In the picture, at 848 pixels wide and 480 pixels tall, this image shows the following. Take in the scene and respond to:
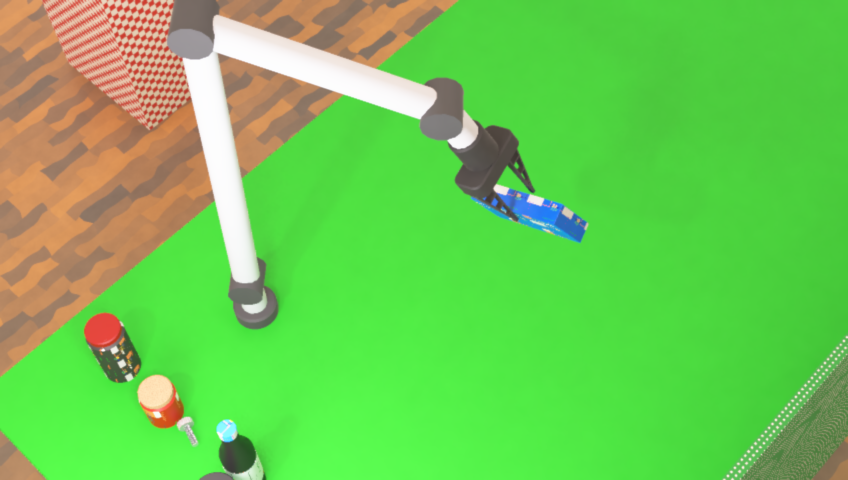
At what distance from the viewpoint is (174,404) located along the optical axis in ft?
7.217

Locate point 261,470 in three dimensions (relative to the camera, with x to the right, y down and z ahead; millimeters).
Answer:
(-278, 395, 2133)

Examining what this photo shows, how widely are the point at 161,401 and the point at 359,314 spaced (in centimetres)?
40.9

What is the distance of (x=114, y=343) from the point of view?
86.20 inches

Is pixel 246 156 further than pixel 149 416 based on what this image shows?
Yes

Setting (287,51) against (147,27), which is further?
(147,27)

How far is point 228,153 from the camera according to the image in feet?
6.286

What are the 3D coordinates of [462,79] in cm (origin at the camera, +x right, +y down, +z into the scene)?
(8.2, -34.2, 265.5)

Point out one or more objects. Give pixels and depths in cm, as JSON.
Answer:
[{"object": "jar", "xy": [160, 401], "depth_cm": 217.1}]

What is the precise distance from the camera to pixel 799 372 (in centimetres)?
225.1

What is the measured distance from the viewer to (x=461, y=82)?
8.695ft

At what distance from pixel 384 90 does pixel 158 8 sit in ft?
5.507

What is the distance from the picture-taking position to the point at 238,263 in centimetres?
217.8

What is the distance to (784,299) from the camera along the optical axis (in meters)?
2.333

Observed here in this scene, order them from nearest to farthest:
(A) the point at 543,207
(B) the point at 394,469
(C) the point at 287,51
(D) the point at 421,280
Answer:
(C) the point at 287,51, (A) the point at 543,207, (B) the point at 394,469, (D) the point at 421,280

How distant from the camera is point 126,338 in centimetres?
221.8

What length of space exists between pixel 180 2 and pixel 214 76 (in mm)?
124

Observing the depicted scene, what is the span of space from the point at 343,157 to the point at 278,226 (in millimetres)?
207
